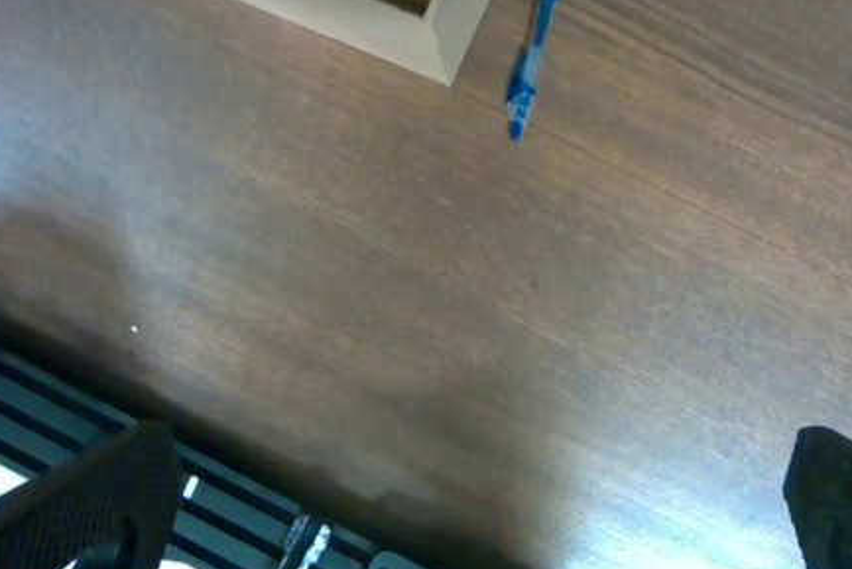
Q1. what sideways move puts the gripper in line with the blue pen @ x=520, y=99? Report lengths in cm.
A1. 1.8 right

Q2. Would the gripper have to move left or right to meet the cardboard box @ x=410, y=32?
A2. left

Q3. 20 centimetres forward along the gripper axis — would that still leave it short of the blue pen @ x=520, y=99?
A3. Yep

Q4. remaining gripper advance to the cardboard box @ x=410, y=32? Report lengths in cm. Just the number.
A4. 25.0

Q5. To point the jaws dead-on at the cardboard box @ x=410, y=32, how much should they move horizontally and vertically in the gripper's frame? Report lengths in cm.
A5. 3.9 left / 2.4 up

